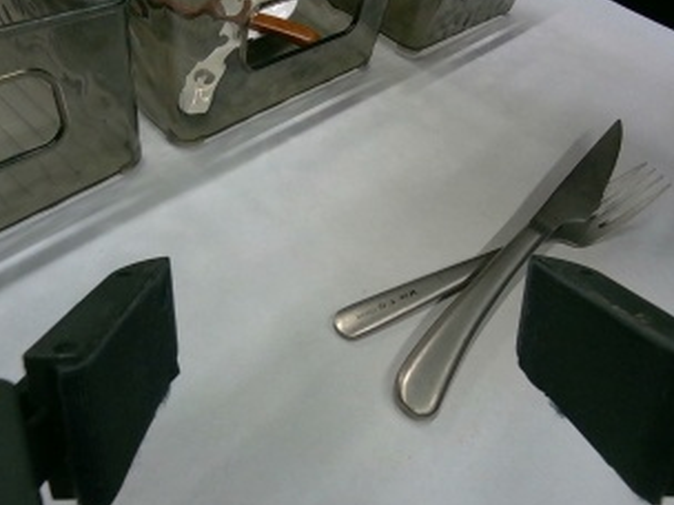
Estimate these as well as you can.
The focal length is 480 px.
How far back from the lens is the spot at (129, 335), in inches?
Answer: roughly 2.9 inches
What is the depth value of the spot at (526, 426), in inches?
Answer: roughly 7.2 inches
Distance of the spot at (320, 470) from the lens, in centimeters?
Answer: roughly 15.5 centimeters
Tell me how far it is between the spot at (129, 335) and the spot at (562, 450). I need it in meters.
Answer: roughly 0.167 meters
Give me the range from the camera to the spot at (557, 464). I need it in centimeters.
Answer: roughly 17.6 centimeters
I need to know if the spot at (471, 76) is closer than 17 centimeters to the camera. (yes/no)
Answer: no
